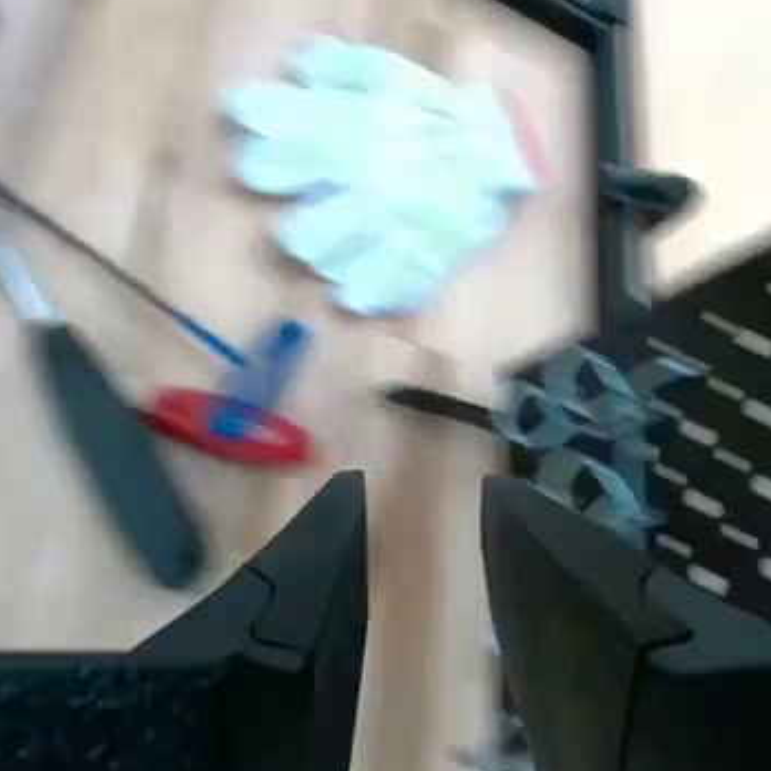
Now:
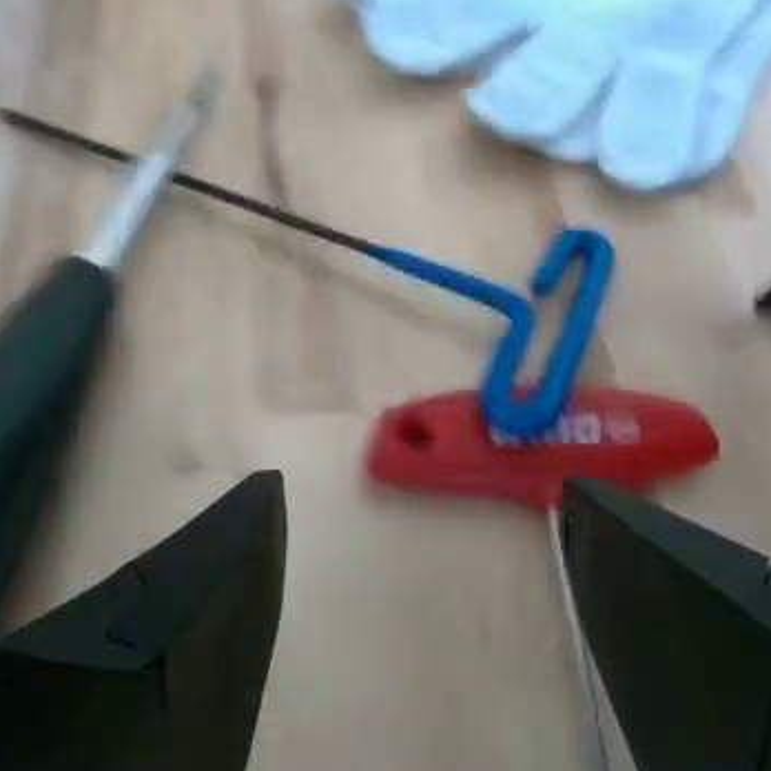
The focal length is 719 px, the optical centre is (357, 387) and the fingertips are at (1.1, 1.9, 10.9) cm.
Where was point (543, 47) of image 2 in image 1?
[338, 206]
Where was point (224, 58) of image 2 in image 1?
[145, 128]
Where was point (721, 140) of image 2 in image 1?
[417, 296]
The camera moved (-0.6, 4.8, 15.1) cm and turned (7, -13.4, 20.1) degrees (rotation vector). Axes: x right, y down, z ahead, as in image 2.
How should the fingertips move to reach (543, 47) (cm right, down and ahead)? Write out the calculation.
Same point in image 1: (338, 206)
Lens distortion: small
Corrected for the turn = (338, 206) rotated by (-7, 13.4, -20.1) degrees = (458, 282)
Parallax in y = 282 - 47 = 235 px
Pixels from centre = 282 - 387 = -105 px
Depth = (focal length × move down - pixels from centre × move ahead) / parallax = (719 × 4.8 - (-105) × 15.1) / 235 = (3451.2 - (-1585.5)) / 235 = 5036.7 / 235 = 21.4 cm
Right of the camera = (x - centre x) × depth / focal length = (543 - 357) × 21.4 / 719 = 5.5 cm
Down from the camera = (y - centre y) × depth / focal length = (47 - 387) × 21.4 / 719 = -10.1 cm
Offset = (right, down, depth) - fingertips = (5.5, -10.1, 21.4) - (1.1, 1.9, 10.9) = (4.4, -12.0, 10.5) cm
Would the fingertips close on that exact spot? no
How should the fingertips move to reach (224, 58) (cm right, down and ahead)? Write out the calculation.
Same point in image 1: (145, 128)
Lens distortion: small
Corrected for the turn = (145, 128) rotated by (-7, 13.4, -20.1) degrees = (265, 285)
Parallax in y = 285 - 58 = 227 px
Pixels from centre = 285 - 387 = -102 px
Depth = (focal length × move down - pixels from centre × move ahead) / parallax = (719 × 4.8 - (-102) × 15.1) / 227 = (3451.2 - (-1540.2)) / 227 = 4991.4 / 227 = 22.0 cm
Right of the camera = (x - centre x) × depth / focal length = (224 - 357) × 22.0 / 719 = -4.1 cm
Down from the camera = (y - centre y) × depth / focal length = (58 - 387) × 22.0 / 719 = -10.1 cm
Offset = (right, down, depth) - fingertips = (-4.1, -10.1, 22.0) - (1.1, 1.9, 10.9) = (-5.2, -12.0, 11.1) cm
Would the fingertips close on that exact spot? no
